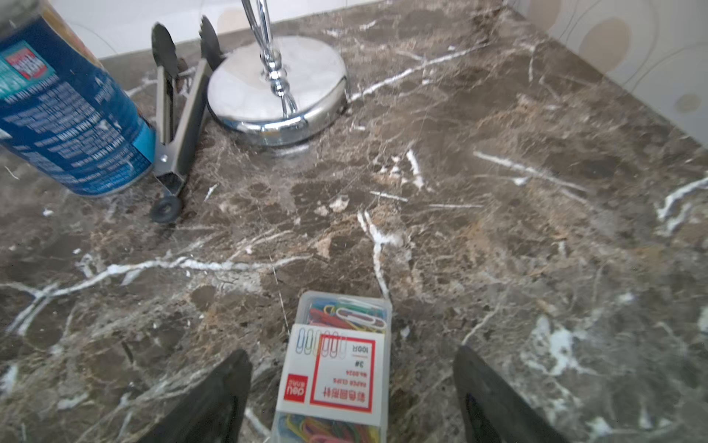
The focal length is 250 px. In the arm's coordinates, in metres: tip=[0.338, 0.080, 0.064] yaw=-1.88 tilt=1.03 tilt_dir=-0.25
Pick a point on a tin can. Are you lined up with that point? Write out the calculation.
Tin can: pixel (72, 123)
Where the gripper would land if it went straight down: (359, 367)
Gap right in the image ≈ -0.192 m
Gap up in the image ≈ 0.132 m
Image right, in the arm's axes = (cos(yaw), sin(yaw)) = (cos(-1.88), sin(-1.88)) = (-0.304, -0.953)
Image up, in the arm's axes = (-sin(yaw), cos(yaw)) = (0.953, -0.304)
Move = gap right × image right + gap up × image up = -0.192 × (-0.304, -0.953) + 0.132 × (0.953, -0.304) = (0.184, 0.143) m
Target = tip + move = (0.338, 0.080) + (0.184, 0.143) = (0.522, 0.223) m
Distance to move = √(0.184² + 0.143²) = 0.233 m
Lined up (within 0.02 m)? 0.233 ≥ 0.02, so no
